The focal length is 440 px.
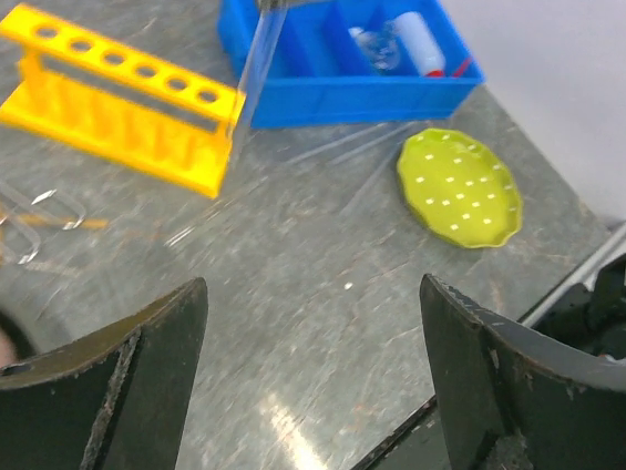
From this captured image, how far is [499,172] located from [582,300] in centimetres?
21.2

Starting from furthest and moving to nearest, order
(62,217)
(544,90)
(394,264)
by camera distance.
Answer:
(544,90) → (394,264) → (62,217)

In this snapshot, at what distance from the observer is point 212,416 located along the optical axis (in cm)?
39.2

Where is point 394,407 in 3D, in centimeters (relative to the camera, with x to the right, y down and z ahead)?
(8.5, 17.9, 44.9)

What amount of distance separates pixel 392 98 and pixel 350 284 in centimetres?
26.8

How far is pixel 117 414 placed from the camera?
0.083 m

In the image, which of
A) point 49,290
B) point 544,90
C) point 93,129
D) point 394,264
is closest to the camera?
point 49,290

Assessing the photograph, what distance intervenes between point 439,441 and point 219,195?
354mm

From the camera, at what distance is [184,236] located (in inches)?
18.14

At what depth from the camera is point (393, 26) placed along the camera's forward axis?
2.086 ft

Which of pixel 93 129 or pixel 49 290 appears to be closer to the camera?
pixel 49 290

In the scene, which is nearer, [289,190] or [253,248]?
[253,248]

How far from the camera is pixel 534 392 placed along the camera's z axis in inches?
2.79

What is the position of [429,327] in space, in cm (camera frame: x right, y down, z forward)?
(3.6, 2.9, 13.6)

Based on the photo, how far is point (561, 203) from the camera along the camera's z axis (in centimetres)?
68.4

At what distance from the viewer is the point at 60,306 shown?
393 mm

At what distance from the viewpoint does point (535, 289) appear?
58.5 cm

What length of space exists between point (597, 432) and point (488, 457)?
1.62 inches

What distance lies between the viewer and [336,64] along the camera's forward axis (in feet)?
2.138

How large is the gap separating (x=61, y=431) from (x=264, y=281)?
0.403 metres

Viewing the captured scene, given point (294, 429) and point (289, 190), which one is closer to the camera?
point (294, 429)

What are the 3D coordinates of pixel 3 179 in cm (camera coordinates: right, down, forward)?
(-30.5, -5.5, 42.7)

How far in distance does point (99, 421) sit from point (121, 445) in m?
0.012
